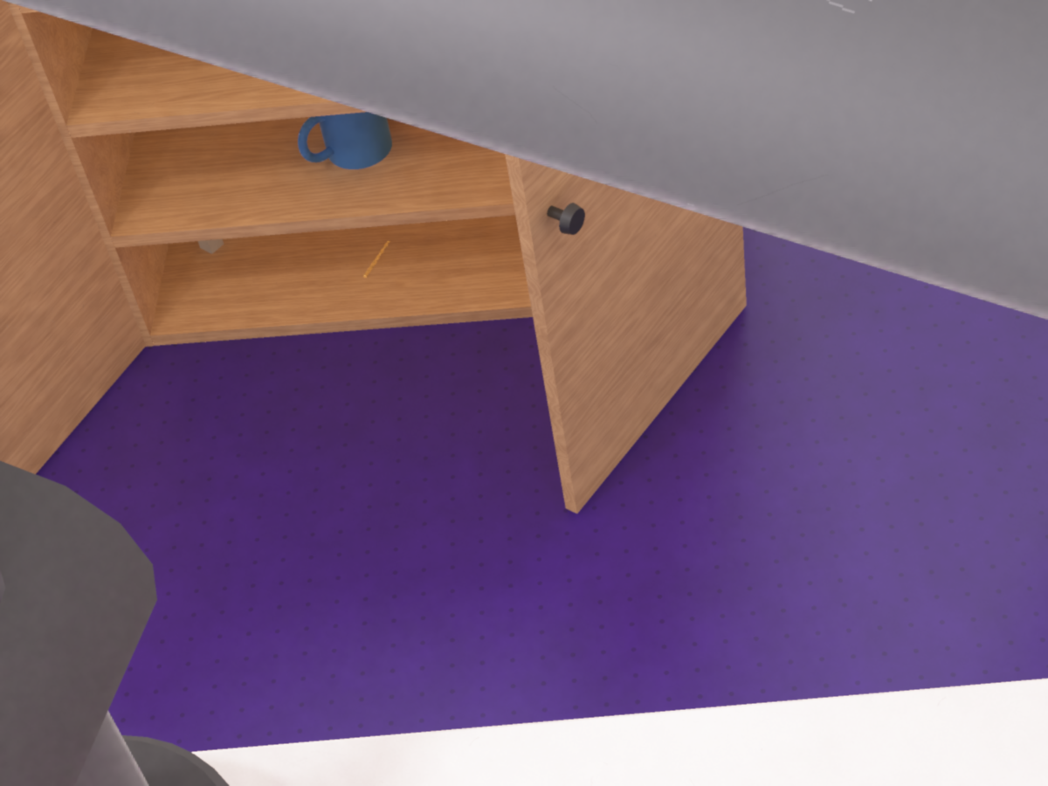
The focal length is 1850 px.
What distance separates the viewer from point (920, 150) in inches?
9.59

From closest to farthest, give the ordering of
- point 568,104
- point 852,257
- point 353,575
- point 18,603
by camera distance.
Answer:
point 568,104, point 852,257, point 18,603, point 353,575

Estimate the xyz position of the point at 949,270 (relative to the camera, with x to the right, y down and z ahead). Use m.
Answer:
(0.060, -0.017, 0.260)

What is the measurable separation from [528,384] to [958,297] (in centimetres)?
47.3

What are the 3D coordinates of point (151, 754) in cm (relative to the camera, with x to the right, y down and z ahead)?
(-13.3, 12.9, 66.2)

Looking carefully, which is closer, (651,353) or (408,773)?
(408,773)

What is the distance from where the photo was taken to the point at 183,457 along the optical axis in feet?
6.488

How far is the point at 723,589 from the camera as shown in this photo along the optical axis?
178.0cm

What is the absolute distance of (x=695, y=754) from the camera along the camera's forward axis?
2.213ft

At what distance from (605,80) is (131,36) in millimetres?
78

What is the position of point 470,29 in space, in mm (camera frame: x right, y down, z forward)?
(-7, -49, 249)

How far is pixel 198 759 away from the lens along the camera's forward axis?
0.661 metres

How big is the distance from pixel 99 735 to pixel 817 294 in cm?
154.2

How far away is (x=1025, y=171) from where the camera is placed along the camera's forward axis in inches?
9.52

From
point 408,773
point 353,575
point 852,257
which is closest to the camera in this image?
point 852,257

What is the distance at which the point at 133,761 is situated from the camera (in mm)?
602

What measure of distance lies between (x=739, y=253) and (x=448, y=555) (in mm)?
445

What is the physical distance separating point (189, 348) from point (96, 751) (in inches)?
61.26

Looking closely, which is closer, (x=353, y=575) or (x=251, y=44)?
(x=251, y=44)

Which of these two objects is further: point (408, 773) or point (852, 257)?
point (408, 773)

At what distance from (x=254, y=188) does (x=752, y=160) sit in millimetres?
1779

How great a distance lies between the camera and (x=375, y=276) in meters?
2.102

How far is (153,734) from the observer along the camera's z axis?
1750 mm
